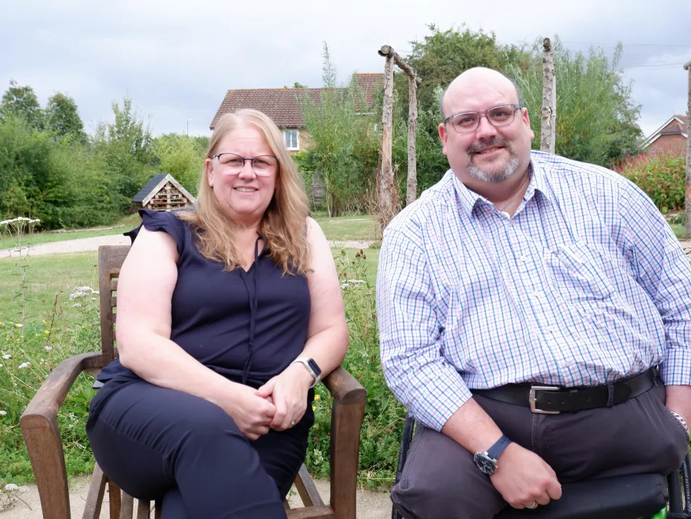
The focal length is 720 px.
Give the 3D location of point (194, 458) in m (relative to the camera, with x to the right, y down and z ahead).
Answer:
(-0.37, 0.49, 1.78)

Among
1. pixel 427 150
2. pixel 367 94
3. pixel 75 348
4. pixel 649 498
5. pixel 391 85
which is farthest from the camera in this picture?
pixel 367 94

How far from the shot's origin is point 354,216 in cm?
2326

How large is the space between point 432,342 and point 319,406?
1413mm

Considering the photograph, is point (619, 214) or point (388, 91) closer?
point (619, 214)

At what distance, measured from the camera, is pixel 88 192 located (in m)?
24.1

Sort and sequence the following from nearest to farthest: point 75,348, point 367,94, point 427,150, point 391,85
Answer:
point 75,348, point 391,85, point 427,150, point 367,94

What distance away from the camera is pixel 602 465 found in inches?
78.9

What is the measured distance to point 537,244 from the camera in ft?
7.19

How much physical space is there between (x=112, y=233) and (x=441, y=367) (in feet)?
64.1

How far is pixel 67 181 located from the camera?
74.2 ft

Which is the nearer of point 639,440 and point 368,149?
point 639,440

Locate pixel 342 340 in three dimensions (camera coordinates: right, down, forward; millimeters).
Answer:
(-8, 258, 2301)

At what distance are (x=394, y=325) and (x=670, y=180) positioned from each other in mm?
16639

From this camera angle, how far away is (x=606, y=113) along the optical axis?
77.5 feet

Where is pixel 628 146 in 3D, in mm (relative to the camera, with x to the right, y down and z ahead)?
(13923, -5554, 35158)

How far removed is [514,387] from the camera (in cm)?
204

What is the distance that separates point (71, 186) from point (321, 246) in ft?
72.9

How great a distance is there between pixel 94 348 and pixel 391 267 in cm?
219

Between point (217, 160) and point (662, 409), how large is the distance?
1.57m

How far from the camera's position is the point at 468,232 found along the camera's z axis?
2.23m

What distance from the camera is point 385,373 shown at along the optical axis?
2.13 m

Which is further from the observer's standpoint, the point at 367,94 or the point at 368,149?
the point at 367,94
